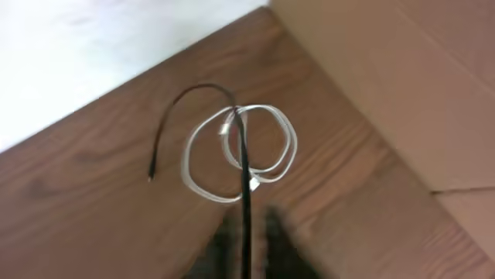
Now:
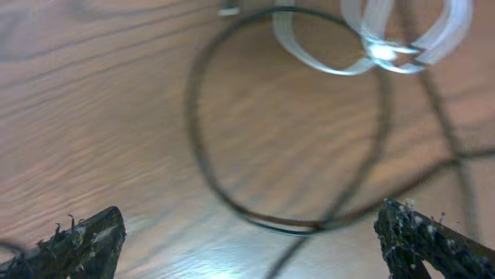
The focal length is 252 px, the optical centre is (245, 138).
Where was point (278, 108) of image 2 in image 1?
[197, 231]
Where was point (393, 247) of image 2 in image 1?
on the gripper
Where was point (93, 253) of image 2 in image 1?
on the gripper
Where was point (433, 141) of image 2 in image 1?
[302, 227]
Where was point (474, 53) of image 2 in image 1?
[310, 164]
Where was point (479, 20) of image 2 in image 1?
[306, 144]
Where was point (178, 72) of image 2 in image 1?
[122, 222]
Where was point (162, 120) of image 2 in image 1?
[115, 262]
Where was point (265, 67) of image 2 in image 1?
[182, 204]
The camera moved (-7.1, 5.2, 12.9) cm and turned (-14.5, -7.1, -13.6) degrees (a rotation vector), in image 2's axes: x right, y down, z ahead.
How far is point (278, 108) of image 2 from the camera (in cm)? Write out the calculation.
In image 1: (197, 231)
Lens distortion: small
Without the rotation = (197, 231) rotated by (14.5, 7.1, 13.6) degrees = (219, 154)
Shift in x = 219 − 278 = -59 px
Pixels from centre = 219 − 245 = -26 px
Depth = (focal length × move right − pixels from centre × move ahead) / shift = (252 × (-7.1) − (-26) × 12.9) / (-59) = (-1789.2 − (-335.4)) / (-59) = -1453.8 / (-59) = 24.6 cm
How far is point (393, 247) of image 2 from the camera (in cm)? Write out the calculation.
In image 1: it moves with the camera, so can't triangulate
Estimated depth ≈ 8.5 cm
